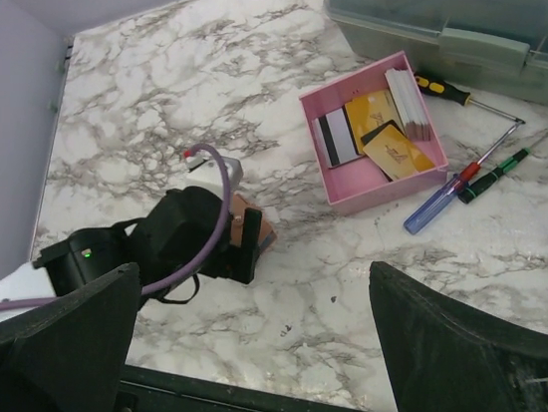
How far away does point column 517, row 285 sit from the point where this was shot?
18.4 inches.
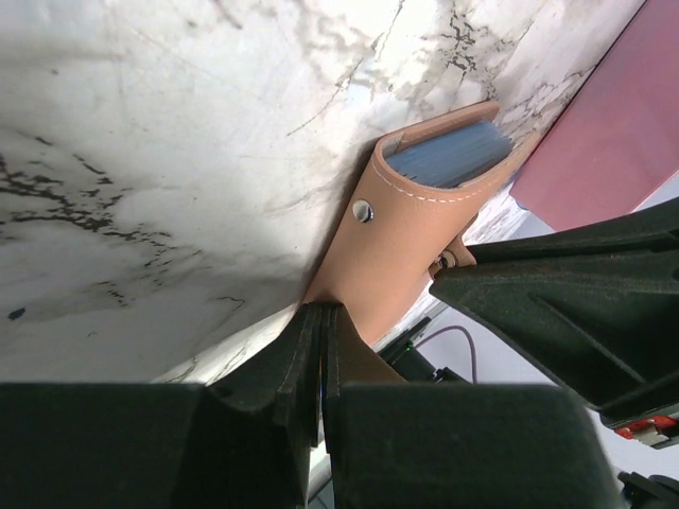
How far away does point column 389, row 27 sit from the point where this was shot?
3.1 inches.
